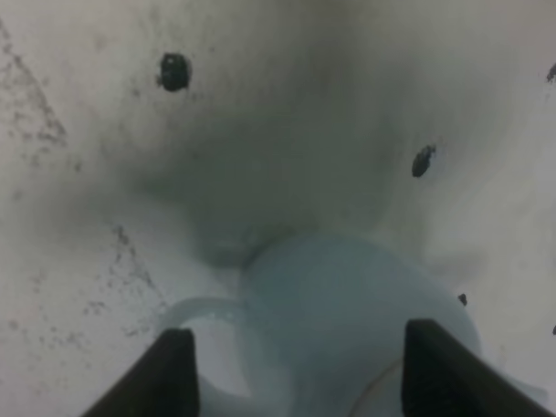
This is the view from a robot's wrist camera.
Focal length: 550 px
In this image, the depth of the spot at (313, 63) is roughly 17.8 cm.
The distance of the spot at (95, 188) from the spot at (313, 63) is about 7.9 cm.
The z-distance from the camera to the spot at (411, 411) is 11.3 cm.
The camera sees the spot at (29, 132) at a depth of 14.7 cm.
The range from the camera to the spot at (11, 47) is 13.7 cm.
